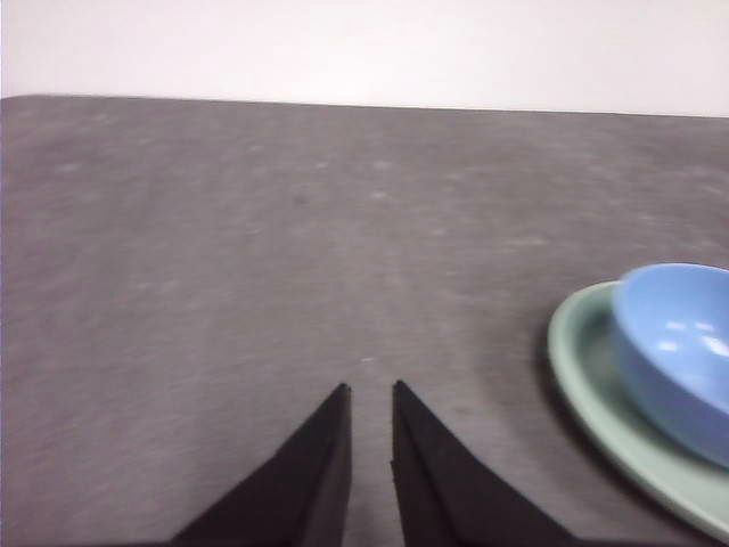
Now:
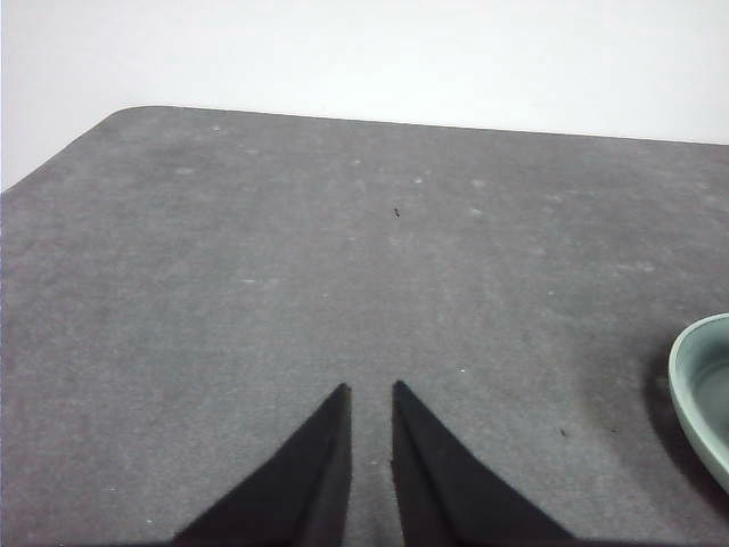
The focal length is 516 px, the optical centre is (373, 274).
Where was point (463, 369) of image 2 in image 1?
[367, 358]
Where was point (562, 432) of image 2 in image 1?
[460, 410]
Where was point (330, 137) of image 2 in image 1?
[228, 121]
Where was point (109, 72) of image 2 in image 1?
out of view
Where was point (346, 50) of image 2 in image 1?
[238, 29]
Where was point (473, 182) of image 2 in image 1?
[375, 164]
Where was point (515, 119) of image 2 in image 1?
[415, 96]
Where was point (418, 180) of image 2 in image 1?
[321, 165]
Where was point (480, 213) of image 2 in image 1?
[382, 197]
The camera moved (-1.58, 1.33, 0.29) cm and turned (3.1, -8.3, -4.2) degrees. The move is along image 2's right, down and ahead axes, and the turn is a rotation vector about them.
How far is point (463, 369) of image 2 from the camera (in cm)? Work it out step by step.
Same point in image 1: (367, 358)
Lens distortion: small
Without the rotation = (367, 358) rotated by (-3.1, 8.3, 4.2) degrees = (435, 390)
Parallax in x = 435 - 463 = -28 px
Pixels from centre = 435 - 373 = 62 px
Depth = (focal length · move right - pixels from centre · move ahead) / parallax = (516 · (-1.58) - 62 · 0.29) / (-28) = (-815.28 - 17.98) / (-28) = -833.26 / (-28) = 29.8 cm
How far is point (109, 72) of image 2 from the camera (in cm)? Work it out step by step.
Same point in image 1: out of view, so can't triangulate
Depth by eye ≈ 65.6 cm
